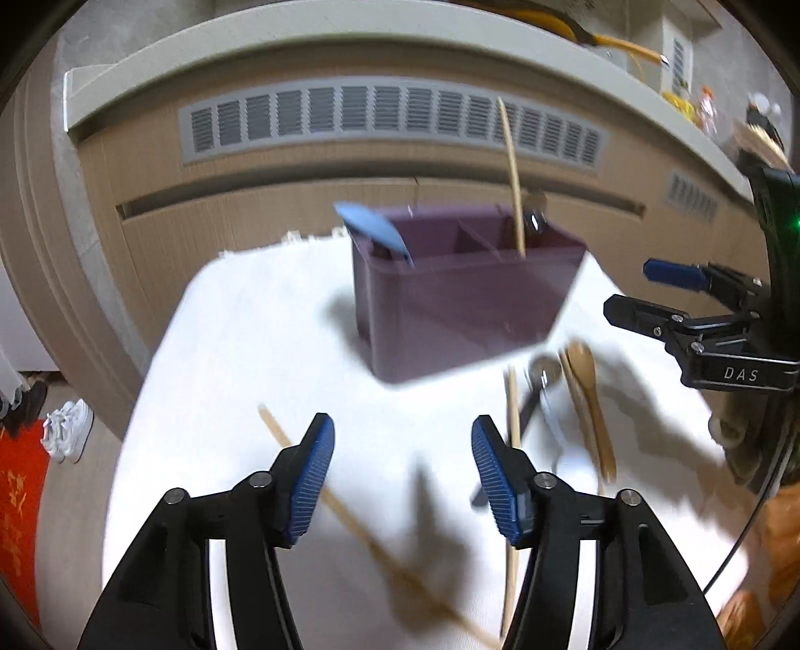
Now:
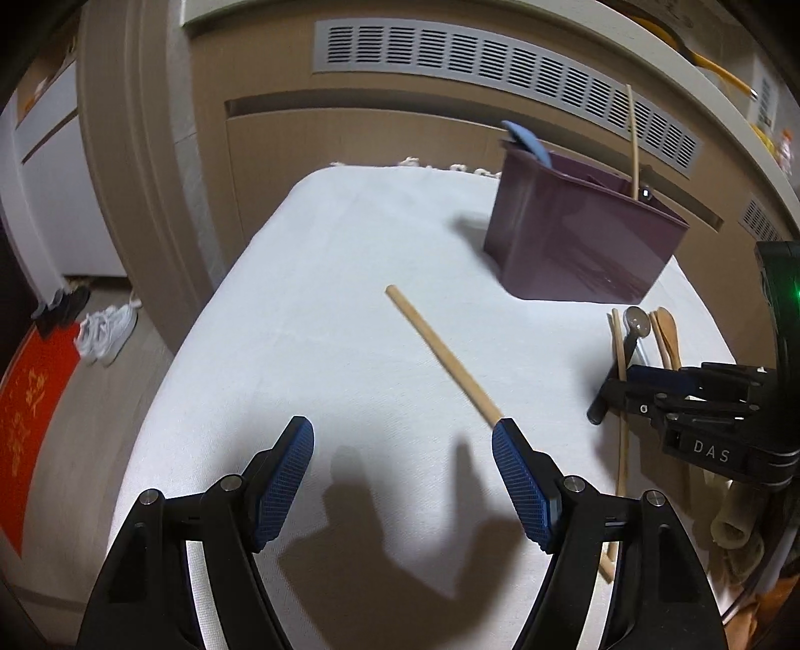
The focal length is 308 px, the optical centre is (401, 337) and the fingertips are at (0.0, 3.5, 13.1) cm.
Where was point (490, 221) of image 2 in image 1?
[356, 306]
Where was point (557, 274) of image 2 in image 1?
[437, 339]
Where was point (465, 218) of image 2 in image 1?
[342, 298]
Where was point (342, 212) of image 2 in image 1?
[227, 315]
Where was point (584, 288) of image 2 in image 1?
[473, 345]
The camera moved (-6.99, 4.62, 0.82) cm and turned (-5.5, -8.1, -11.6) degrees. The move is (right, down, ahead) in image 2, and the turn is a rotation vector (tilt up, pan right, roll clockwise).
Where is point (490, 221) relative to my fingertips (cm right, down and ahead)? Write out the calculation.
Same point in image 1: (356, 306)
Lens distortion: too large to triangulate
Depth ≈ 24.4 cm
Right of the camera ≈ 7.7 cm
Down from the camera ≈ -10.0 cm
Offset = (right, down, depth) - fingertips = (7.7, -10.0, 24.4) - (0.0, 3.5, 13.1) = (7.7, -13.5, 11.3) cm
Is that point where the fingertips would close? no
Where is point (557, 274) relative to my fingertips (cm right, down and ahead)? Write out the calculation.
Same point in image 1: (437, 339)
Lens distortion: too large to triangulate
Depth ≈ 21.0 cm
Right of the camera ≈ 11.9 cm
Down from the camera ≈ -4.8 cm
Offset = (right, down, depth) - fingertips = (11.9, -4.8, 21.0) - (0.0, 3.5, 13.1) = (11.9, -8.3, 7.9) cm
Is that point where the fingertips would close? no
